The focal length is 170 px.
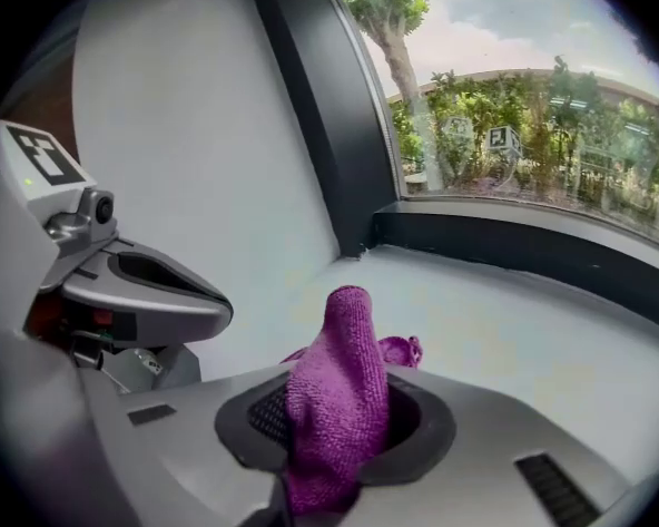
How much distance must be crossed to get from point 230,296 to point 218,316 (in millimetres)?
91

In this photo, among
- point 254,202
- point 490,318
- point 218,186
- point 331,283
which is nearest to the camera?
point 490,318

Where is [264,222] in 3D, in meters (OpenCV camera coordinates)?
(-0.076, -0.048, 0.188)

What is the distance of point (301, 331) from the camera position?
16.2cm

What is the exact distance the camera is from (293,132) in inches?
7.17

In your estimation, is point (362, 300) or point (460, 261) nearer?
point (362, 300)

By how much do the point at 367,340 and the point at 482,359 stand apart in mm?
87

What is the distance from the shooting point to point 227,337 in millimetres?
177

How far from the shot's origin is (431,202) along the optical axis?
215mm

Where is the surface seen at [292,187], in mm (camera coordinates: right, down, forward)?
(-47, -94, 200)

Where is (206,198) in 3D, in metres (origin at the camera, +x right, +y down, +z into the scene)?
(-0.125, -0.067, 0.147)

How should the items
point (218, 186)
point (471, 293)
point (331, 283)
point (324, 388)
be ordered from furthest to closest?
1. point (331, 283)
2. point (218, 186)
3. point (471, 293)
4. point (324, 388)

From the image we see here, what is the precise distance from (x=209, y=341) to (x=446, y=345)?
9.49 inches

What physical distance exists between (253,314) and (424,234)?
0.235 m

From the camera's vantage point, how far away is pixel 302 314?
183 mm

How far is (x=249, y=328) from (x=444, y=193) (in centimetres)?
33.6

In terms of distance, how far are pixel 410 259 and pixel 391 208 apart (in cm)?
8.0

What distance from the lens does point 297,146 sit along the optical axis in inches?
7.49

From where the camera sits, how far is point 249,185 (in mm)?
170

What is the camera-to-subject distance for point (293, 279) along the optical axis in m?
0.223

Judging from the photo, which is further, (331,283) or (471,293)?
(331,283)

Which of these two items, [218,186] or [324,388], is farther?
[218,186]

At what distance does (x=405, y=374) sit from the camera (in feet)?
0.212
